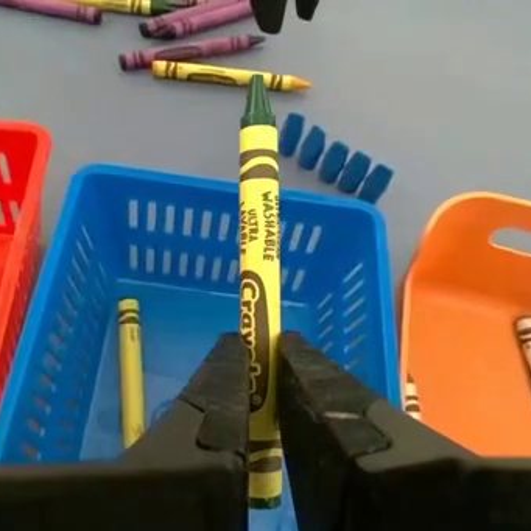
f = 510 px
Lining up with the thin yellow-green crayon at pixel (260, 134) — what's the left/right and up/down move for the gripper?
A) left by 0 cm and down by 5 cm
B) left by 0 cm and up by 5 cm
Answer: B) left by 0 cm and up by 5 cm
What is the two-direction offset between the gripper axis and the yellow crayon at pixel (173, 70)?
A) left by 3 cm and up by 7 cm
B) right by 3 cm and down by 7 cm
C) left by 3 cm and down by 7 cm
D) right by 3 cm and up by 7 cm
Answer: A) left by 3 cm and up by 7 cm
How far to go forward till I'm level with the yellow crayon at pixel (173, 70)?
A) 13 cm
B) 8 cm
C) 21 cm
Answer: C) 21 cm
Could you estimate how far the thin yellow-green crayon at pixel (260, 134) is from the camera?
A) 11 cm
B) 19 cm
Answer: A) 11 cm
